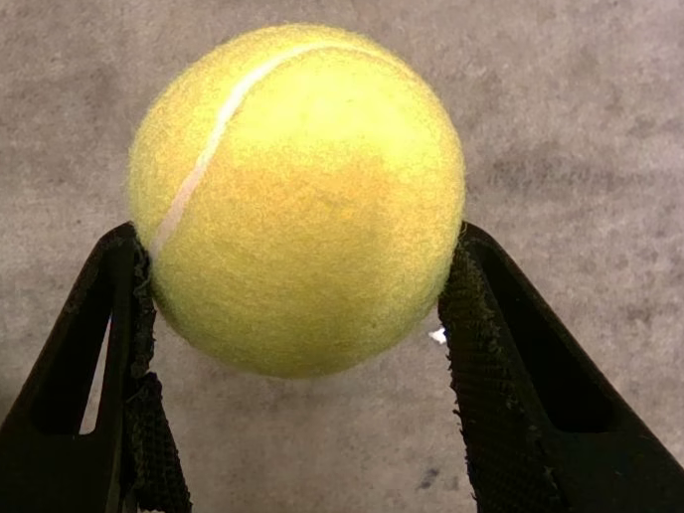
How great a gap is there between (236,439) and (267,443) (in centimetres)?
2.7

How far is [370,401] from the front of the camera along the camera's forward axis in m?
0.56

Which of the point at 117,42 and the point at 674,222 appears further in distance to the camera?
the point at 674,222

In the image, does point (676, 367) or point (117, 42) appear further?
point (676, 367)

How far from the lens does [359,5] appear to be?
54.9cm

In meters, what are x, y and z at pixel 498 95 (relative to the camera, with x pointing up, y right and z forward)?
(0.135, 0.127, 0.570)

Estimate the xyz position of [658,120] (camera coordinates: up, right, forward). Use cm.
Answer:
(11.5, 26.1, 59.4)

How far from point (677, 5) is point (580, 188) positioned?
0.17 metres

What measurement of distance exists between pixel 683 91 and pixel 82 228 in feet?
1.70

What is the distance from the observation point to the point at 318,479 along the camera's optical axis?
551mm

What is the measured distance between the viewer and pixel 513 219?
57.7cm

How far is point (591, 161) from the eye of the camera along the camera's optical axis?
586 mm

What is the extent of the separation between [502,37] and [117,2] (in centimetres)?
32.2

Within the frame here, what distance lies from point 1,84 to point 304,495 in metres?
0.43

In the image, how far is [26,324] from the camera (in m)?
0.51

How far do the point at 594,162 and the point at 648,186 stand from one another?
51 mm

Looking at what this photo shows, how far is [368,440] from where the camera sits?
558mm

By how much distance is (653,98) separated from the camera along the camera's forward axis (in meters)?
0.59

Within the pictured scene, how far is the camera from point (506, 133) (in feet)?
1.88

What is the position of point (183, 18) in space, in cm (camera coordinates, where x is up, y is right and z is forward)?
(20.0, -13.3, 52.5)
